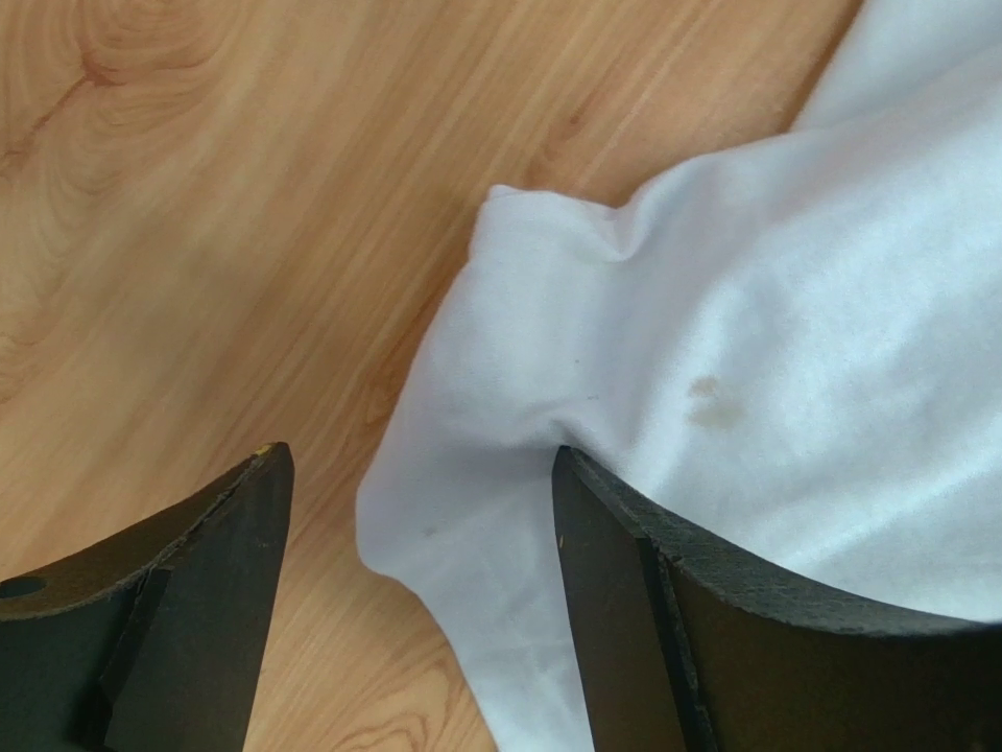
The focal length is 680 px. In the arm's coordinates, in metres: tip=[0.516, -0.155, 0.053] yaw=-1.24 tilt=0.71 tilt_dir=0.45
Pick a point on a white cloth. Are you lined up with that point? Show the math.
White cloth: pixel (628, 361)
Spot straight below the gripper: (425, 461)
Gap right in the picture ≈ 0.043 m
Gap up in the picture ≈ 0.024 m
Picture right, in the arm's axes = (cos(yaw), sin(yaw)) = (cos(-1.24), sin(-1.24)) = (0.325, -0.946)
Picture up, in the arm's axes = (-sin(yaw), cos(yaw)) = (0.946, 0.325)
Move = gap right · picture right + gap up · picture up = 0.043 · (0.325, -0.946) + 0.024 · (0.946, 0.325) = (0.037, -0.033) m
Target = tip + move = (0.516, -0.155) + (0.037, -0.033) = (0.553, -0.188) m
Length of the move = √(0.037² + (-0.033)²) = 0.050 m
Lined up (within 0.02 m)? 0.050 ≥ 0.02, so no
